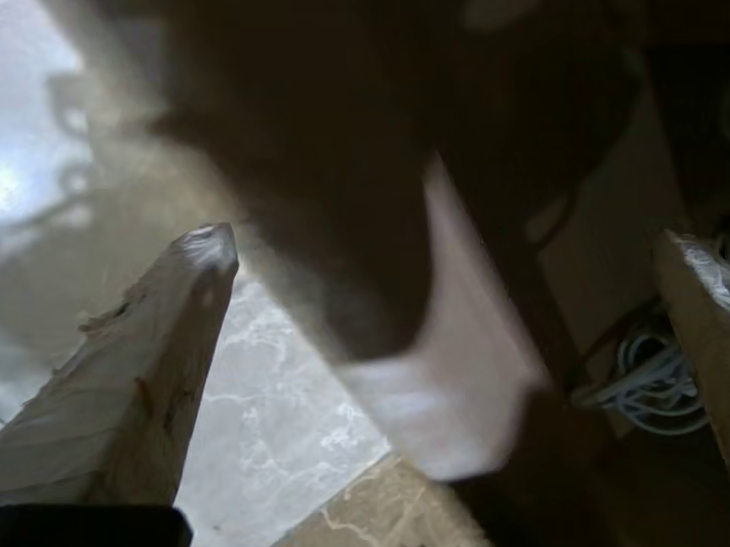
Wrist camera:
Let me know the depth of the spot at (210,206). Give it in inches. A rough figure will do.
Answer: About 16 inches.
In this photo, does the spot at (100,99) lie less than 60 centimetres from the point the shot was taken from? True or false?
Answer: True.
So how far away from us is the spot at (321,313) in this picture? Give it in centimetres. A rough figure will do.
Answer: About 48 centimetres.
